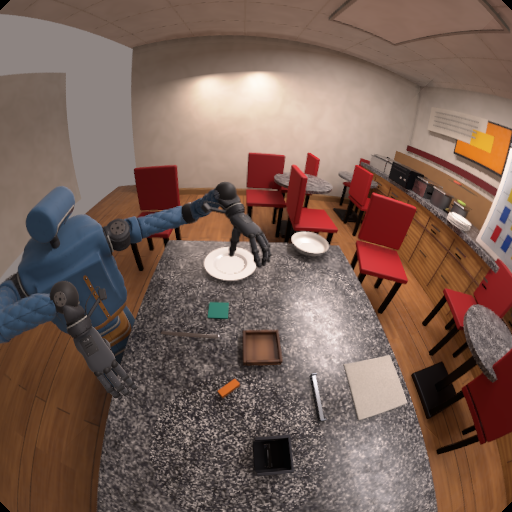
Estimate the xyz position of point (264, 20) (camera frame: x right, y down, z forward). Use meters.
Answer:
(0.109, -3.014, 1.531)

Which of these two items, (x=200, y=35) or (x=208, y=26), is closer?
(x=208, y=26)

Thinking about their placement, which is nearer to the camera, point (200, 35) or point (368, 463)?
point (368, 463)

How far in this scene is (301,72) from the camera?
2508 mm

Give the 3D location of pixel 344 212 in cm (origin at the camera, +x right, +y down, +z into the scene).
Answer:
(153.9, -75.6, 345.5)

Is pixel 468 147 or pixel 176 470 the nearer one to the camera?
pixel 176 470

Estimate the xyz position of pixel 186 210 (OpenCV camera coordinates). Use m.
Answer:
(-0.291, -0.191, 0.851)

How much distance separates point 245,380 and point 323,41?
403.5 centimetres

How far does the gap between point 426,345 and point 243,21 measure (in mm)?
4312

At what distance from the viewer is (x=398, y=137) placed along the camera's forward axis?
10.236 feet

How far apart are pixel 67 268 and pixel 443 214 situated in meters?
3.062

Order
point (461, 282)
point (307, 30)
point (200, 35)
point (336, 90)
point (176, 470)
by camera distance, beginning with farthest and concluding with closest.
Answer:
point (336, 90)
point (200, 35)
point (307, 30)
point (461, 282)
point (176, 470)

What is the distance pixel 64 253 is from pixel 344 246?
2.820 metres

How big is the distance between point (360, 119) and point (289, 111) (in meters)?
1.326

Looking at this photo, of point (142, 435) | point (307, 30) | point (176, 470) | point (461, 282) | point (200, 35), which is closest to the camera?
point (176, 470)

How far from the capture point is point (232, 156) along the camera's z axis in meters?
3.402

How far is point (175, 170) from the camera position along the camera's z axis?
70.86 inches

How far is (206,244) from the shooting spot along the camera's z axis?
3.876ft

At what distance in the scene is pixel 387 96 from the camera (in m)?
2.635

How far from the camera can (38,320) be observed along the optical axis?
0.864 ft

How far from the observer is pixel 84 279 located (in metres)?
0.604

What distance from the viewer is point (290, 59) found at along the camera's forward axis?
2.364m

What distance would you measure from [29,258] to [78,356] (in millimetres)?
1240
